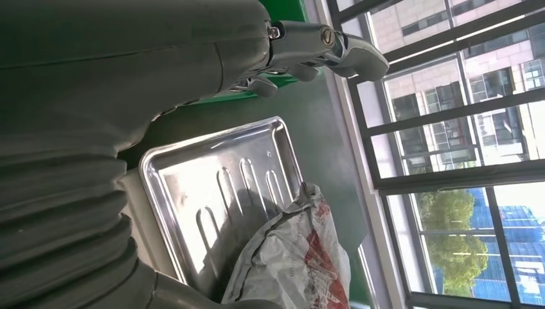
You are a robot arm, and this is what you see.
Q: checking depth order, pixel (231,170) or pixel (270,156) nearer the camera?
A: pixel (231,170)
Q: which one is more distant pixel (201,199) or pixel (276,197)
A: pixel (276,197)
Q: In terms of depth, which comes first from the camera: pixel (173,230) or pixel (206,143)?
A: pixel (173,230)
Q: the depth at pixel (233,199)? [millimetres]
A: 281 millimeters
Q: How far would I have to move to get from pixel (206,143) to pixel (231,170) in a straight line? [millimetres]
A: 41 millimeters
